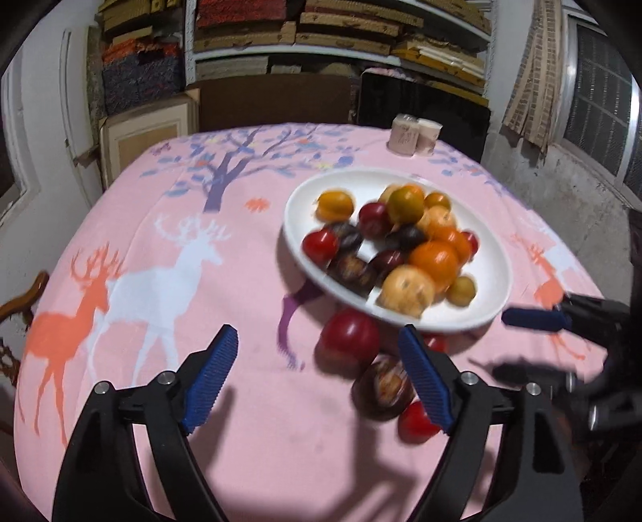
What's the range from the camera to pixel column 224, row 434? It's roughly 12.2 centimetres from the lens.
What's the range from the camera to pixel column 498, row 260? It's roughly 22.6 centimetres from the lens.
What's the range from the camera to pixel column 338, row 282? It's roughly 18.3 centimetres from the lens.
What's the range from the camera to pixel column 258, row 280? It's roughly 21.6 centimetres from the lens.
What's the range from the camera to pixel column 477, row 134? It's roughly 128.8 centimetres from the lens.
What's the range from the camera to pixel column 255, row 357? It's roughly 16.6 centimetres from the lens.
